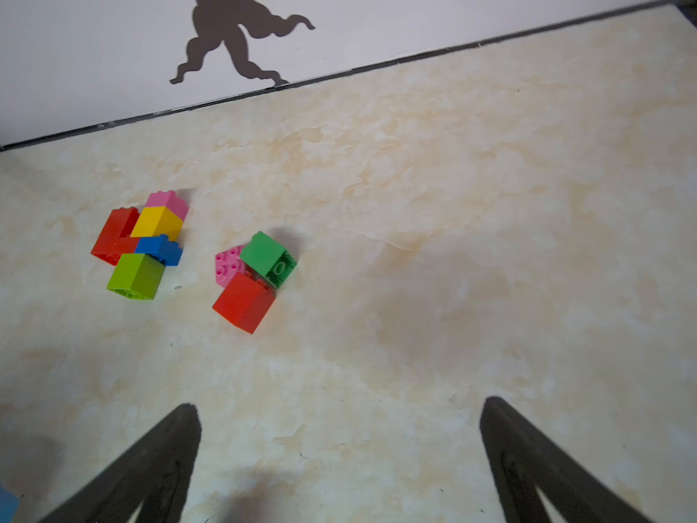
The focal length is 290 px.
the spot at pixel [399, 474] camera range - 0.21 m
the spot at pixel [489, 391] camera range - 0.22 m
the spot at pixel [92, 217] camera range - 0.40 m
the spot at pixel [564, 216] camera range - 0.26 m
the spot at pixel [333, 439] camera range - 0.23 m
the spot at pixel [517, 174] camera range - 0.29 m
